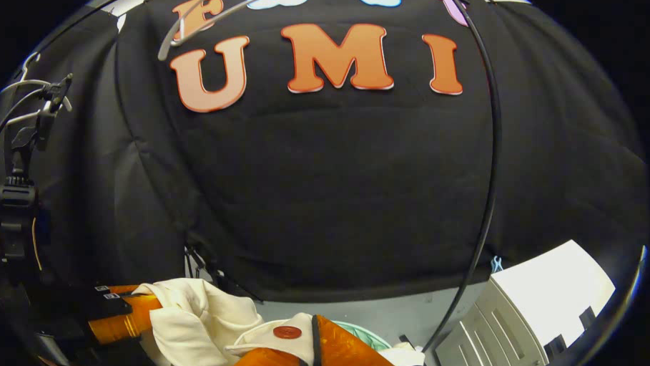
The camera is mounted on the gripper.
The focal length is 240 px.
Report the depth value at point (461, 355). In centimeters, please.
47

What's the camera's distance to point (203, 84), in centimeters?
71

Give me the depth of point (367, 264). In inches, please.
39

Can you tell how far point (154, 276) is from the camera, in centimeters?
80

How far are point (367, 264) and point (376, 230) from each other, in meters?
0.21

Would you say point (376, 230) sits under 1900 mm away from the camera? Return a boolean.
True

